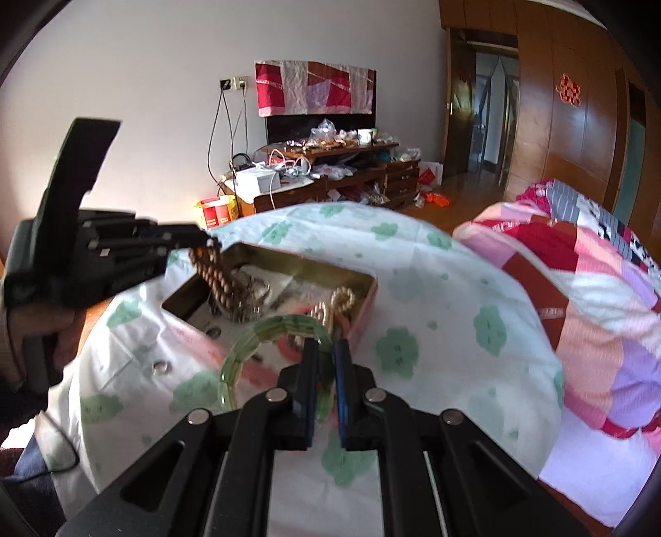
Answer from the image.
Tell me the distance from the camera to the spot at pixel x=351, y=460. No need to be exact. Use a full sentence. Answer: Measured from the camera, the spot at pixel x=351, y=460 is 6 inches away.
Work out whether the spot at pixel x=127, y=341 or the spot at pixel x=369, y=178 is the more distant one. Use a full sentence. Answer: In terms of distance to the camera, between the spot at pixel x=127, y=341 and the spot at pixel x=369, y=178 the larger belongs to the spot at pixel x=369, y=178.
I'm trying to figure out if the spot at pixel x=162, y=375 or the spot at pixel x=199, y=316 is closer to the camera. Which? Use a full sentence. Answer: Comparing the spot at pixel x=162, y=375 with the spot at pixel x=199, y=316, the nearer to the camera is the spot at pixel x=162, y=375.
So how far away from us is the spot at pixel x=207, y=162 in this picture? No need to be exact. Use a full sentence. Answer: In camera coordinates, the spot at pixel x=207, y=162 has a depth of 51 inches.
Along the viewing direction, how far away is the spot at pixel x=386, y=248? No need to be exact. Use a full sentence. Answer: Looking through the camera, the spot at pixel x=386, y=248 is about 15 inches away.
